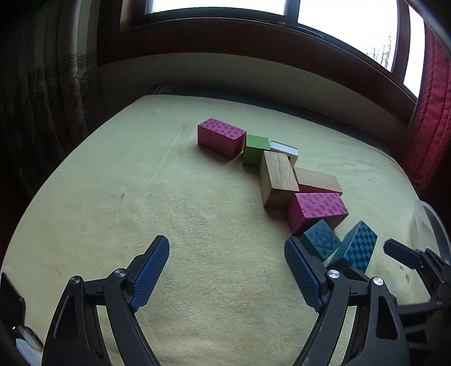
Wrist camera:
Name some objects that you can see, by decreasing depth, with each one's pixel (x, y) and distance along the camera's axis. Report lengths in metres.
pink patterned block: [228, 140], 0.202 m
natural wooden block: [292, 153], 0.198 m
green block: [254, 146], 0.195 m
natural wooden block: [309, 181], 0.166 m
natural wooden block: [278, 184], 0.156 m
pink patterned block: [304, 210], 0.138 m
blue patterned block: [320, 240], 0.119 m
blue patterned block: [355, 251], 0.112 m
blue patterned block: [144, 283], 0.073 m
blue patterned block: [309, 285], 0.071 m

